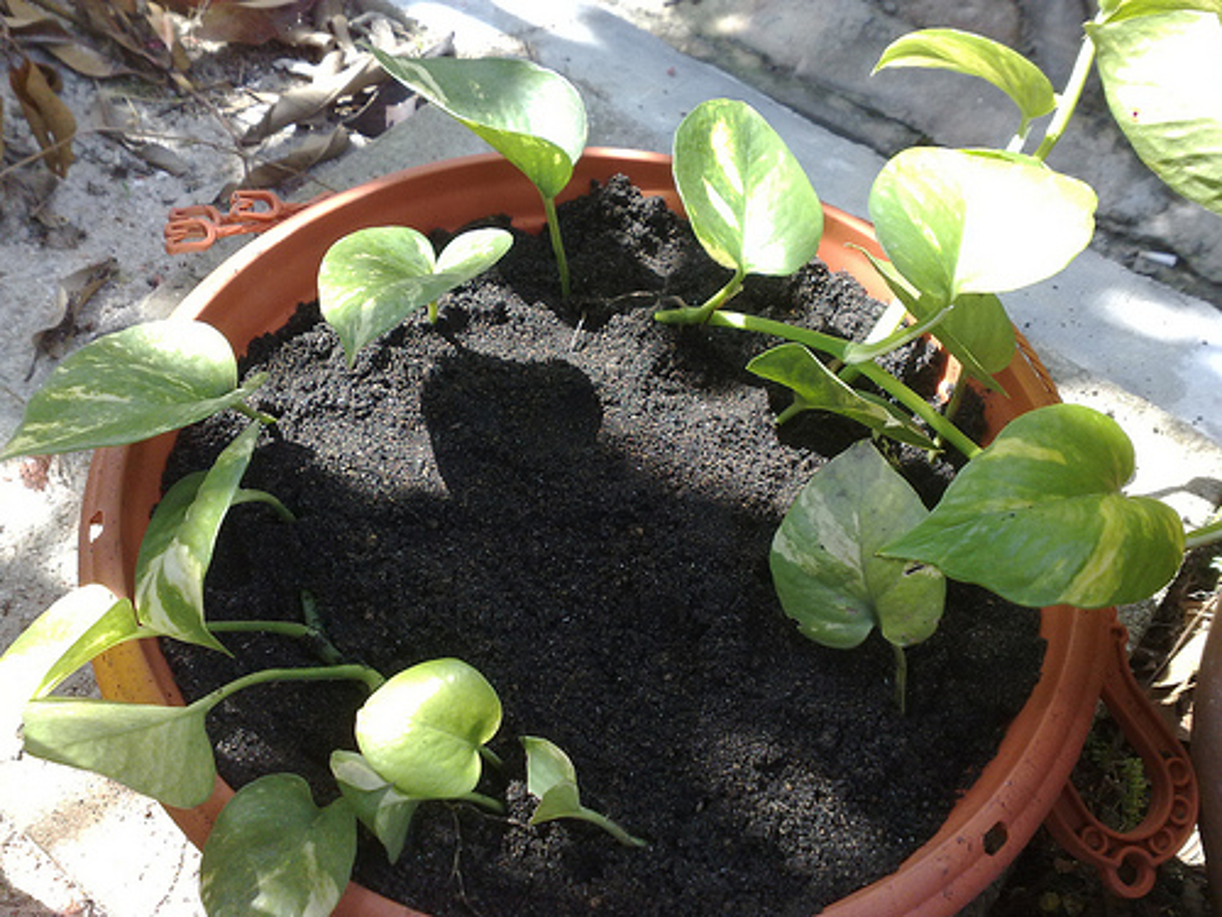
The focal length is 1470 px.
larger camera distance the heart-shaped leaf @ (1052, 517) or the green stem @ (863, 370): the green stem
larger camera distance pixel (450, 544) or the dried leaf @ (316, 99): the dried leaf @ (316, 99)
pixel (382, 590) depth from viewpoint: 47.7 cm
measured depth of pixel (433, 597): 47.4 cm
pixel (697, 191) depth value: 48.5 cm
